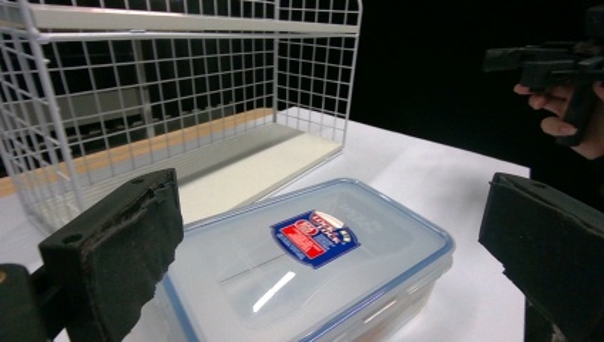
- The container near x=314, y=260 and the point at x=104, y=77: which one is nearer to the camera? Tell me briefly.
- Closer: the container near x=314, y=260
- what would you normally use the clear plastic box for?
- storing food
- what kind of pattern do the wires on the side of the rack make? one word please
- grid
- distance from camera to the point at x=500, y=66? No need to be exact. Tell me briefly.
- Maybe 15 inches.
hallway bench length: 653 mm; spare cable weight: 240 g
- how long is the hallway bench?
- the hallway bench is 653 mm long.
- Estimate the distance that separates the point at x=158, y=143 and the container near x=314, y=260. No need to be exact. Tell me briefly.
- Just about 15 inches.
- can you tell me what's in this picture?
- a clear lidded plastic box sits on a white table next to a white wire rack, with dark gripper jaws at the sides and a hand holding a black device on the right.
